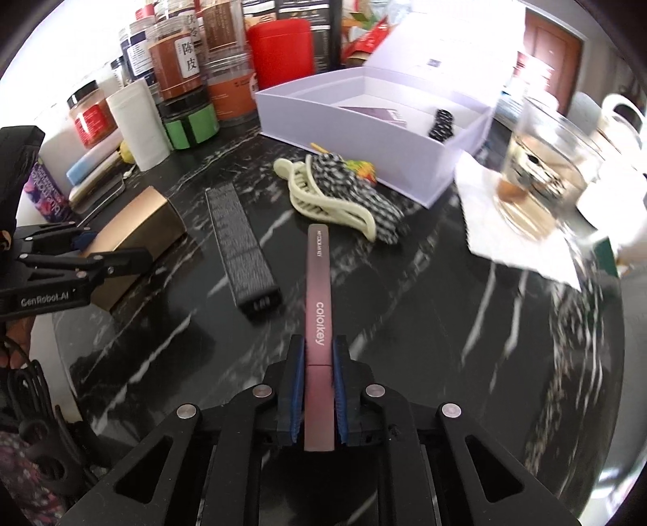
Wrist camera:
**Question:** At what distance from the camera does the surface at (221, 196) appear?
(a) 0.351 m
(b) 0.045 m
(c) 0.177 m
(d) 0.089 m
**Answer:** c

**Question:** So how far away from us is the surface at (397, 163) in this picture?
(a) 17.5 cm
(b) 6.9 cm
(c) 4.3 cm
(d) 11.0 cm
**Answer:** a

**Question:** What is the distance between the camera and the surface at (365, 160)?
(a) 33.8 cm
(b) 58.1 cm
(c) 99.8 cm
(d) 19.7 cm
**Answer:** d

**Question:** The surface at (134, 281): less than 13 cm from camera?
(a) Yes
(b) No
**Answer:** b

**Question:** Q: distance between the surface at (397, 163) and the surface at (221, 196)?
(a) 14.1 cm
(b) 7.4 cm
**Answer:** a

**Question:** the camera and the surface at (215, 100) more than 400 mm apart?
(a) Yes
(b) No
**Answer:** b

